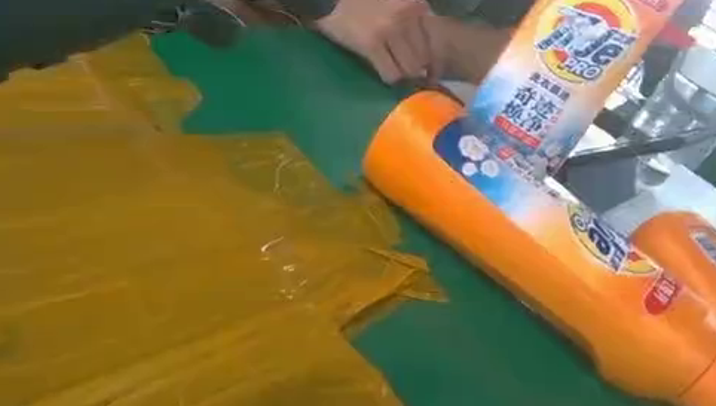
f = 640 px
the spot at pixel [681, 362] or the spot at pixel [694, 258] farther away ... the spot at pixel [694, 258]
depth at the spot at pixel [398, 30] ... 23.2 inches
Euclidean the spot at pixel [566, 60]–the spot at pixel [398, 30] ... 7.8 inches
3D dist the spot at pixel [627, 14] to the spot at pixel [669, 354] ... 8.4 inches
the spot at pixel [627, 14] depth estimate ... 16.2 inches
the spot at pixel [566, 60] distance from viewpoint ... 17.0 inches
